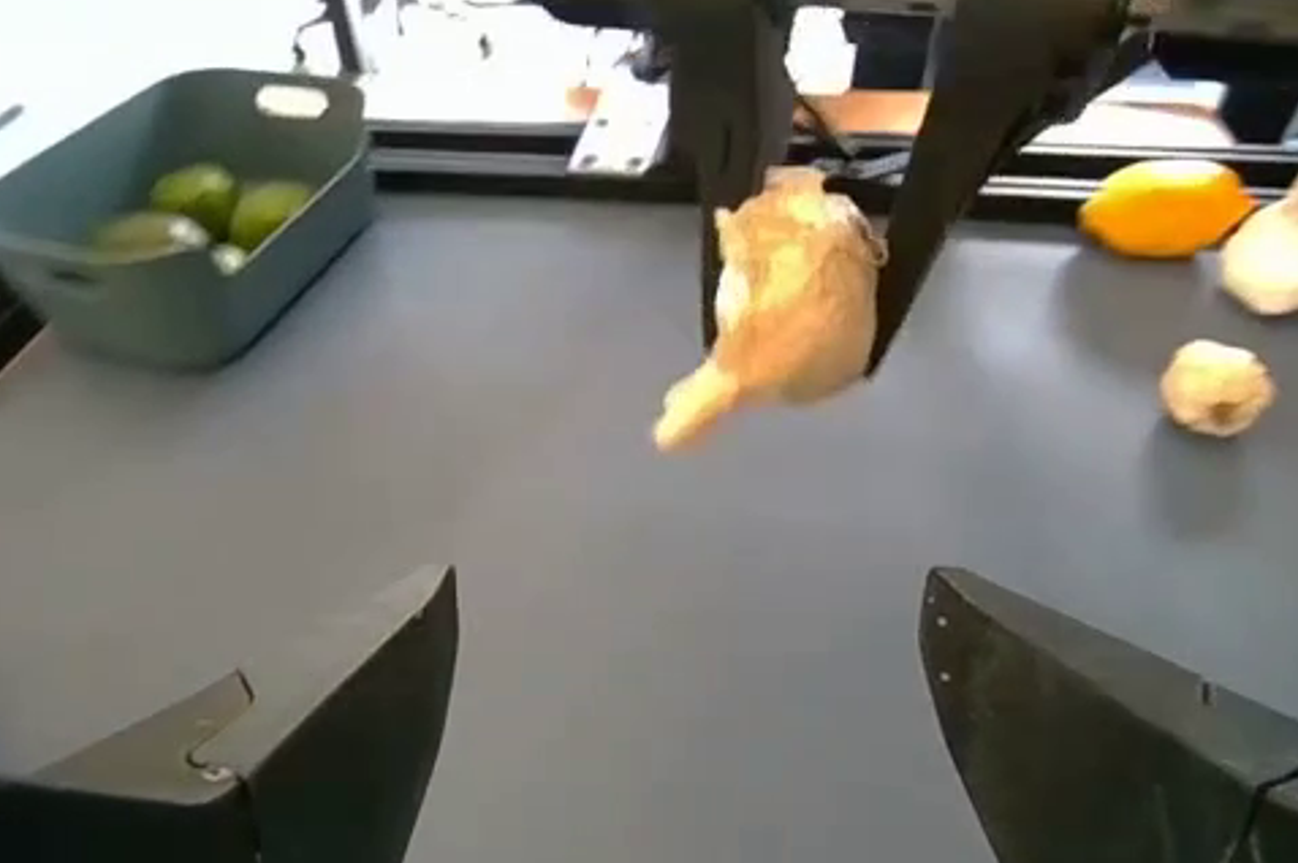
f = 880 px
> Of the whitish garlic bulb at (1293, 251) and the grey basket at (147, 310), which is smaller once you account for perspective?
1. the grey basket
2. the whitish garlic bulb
2.
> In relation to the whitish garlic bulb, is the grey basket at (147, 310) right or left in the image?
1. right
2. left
2.
